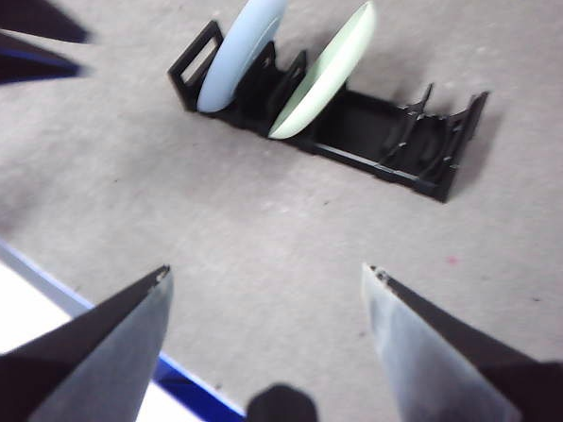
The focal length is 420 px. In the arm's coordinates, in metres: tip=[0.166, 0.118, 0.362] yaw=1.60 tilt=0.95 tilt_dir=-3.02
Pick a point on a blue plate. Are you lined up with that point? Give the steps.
Blue plate: pixel (242, 42)
Where the gripper would land if lowered vertically: (314, 409)
Gap right in the picture ≈ -0.060 m
Gap up in the picture ≈ 0.351 m
Picture right, in the arm's axes = (cos(yaw), sin(yaw)) = (cos(1.60), sin(1.60)) = (-0.029, 1.000)
Picture up, in the arm's axes = (-sin(yaw), cos(yaw)) = (-1.000, -0.029)
Move = gap right * picture right + gap up * picture up = -0.060 * (-0.029, 1.000) + 0.351 * (-1.000, -0.029) = (-0.349, -0.070) m
Target = tip + move = (0.166, 0.118) + (-0.349, -0.070) = (-0.183, 0.048) m
Distance to move = sqrt((-0.349)^2 + (-0.070)^2) = 0.356 m
Lined up (within 0.02 m)? 0.356 >= 0.02, so no
